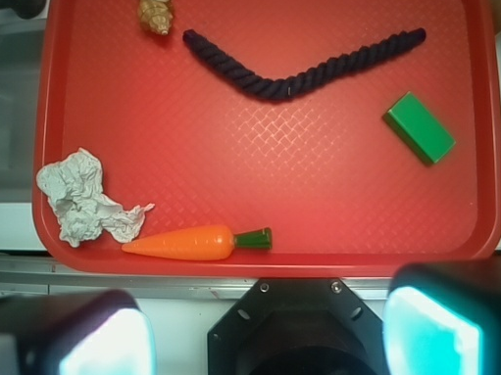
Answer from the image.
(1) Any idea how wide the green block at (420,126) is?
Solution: About 3.2cm
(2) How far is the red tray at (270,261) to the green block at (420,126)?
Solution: About 17.2cm
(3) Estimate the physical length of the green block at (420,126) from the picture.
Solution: About 6.2cm
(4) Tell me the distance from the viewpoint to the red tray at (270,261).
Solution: About 27.1cm
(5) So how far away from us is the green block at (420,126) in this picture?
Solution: About 27.3cm
